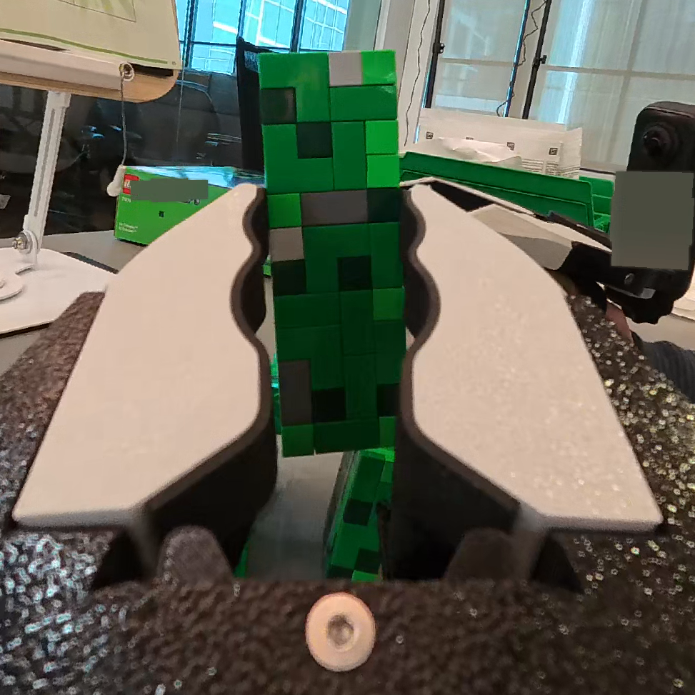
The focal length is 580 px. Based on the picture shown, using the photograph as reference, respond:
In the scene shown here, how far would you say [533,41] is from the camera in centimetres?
392.7

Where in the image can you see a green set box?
[168,207]

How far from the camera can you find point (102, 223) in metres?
3.20

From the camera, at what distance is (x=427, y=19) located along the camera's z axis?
13.700 feet

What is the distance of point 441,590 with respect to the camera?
58 mm

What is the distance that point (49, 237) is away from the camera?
551mm

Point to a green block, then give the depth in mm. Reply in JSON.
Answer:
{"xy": [361, 518], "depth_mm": 202}

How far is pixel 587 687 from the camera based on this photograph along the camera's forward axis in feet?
0.18

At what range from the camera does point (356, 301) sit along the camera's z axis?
0.14 meters

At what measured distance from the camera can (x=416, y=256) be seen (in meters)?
0.10
